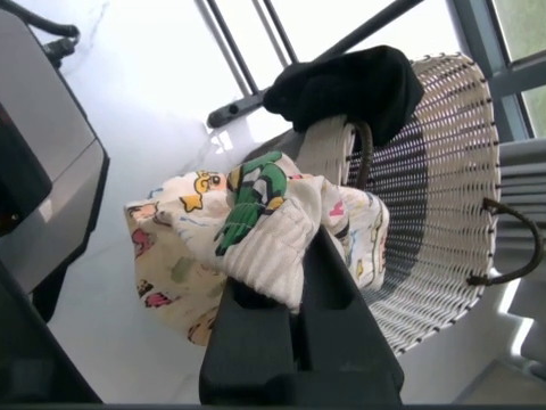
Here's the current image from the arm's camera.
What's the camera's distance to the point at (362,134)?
484 mm

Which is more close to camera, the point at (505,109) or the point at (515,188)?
the point at (515,188)

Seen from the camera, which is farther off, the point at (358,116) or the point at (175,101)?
the point at (175,101)

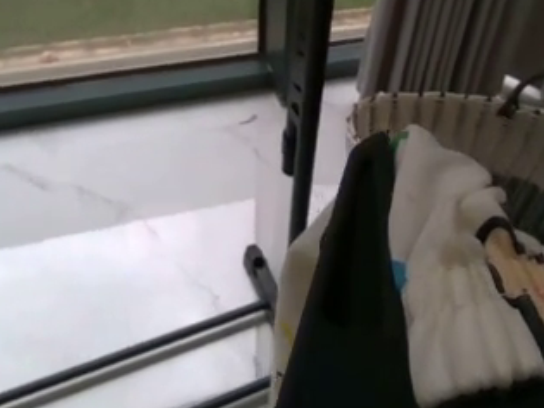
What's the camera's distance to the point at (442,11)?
1258 mm

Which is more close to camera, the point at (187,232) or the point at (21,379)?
the point at (21,379)

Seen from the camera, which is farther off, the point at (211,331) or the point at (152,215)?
the point at (152,215)

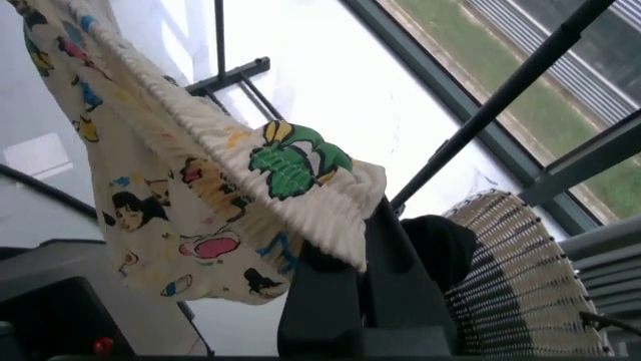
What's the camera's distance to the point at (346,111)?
1221 mm

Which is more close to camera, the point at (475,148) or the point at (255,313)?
the point at (255,313)

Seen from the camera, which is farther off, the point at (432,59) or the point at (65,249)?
the point at (432,59)

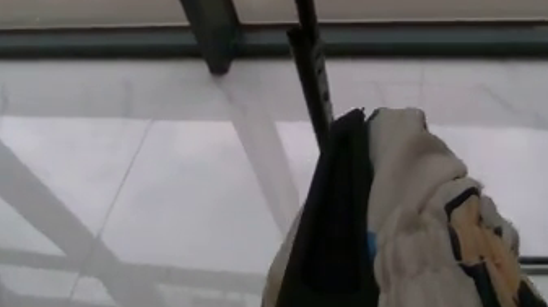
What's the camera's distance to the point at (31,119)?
1739 mm

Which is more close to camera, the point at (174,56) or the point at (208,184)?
the point at (208,184)

